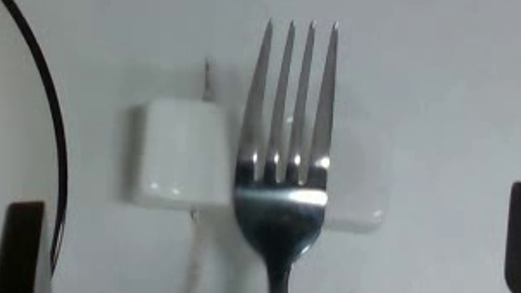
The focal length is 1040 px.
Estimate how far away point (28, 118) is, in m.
0.308
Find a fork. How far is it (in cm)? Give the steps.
Location: (280, 193)
Opposite edges: (234, 200), (325, 207)
Span in pixels = √((325 - 234)² + (207 - 200)²) = 91 px
Actual span ≈ 2.6 cm
Distance from the camera = focal length · actual span / span in pixels = 1040 · 2.6 / 91 = 29.7 cm
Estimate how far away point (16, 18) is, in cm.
30.2
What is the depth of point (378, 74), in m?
0.338
